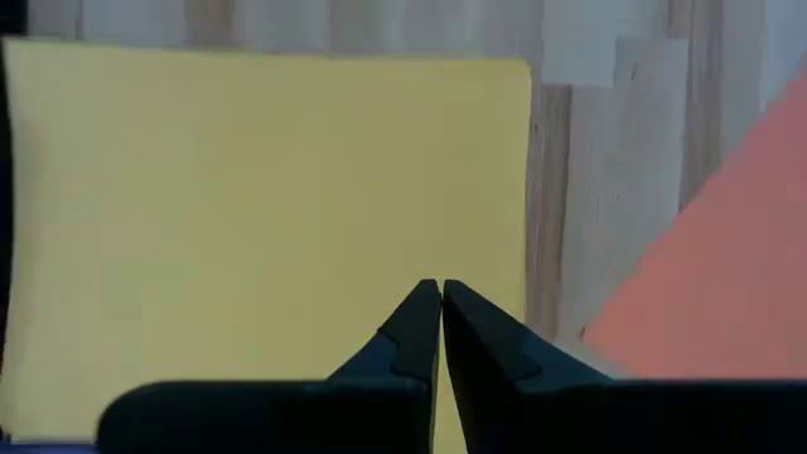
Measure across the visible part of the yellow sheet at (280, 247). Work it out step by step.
True size ≈ 31.8 cm
Opposite edges: (14, 239), (523, 256)
Size in the image = √((523 - 14)² + (256 - 239)²) = 509 px
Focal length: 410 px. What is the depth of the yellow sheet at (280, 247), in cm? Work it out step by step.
Distance from the camera = focal length · true size / size in the image = 410 · 31.8 / 509 = 25.6 cm
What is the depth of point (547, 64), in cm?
25.5
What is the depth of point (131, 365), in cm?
25.9
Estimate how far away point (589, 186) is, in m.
0.26
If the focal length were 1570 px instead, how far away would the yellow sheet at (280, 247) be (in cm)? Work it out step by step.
Distance from the camera = focal length · true size / size in the image = 1570 · 31.8 / 509 = 98.1 cm
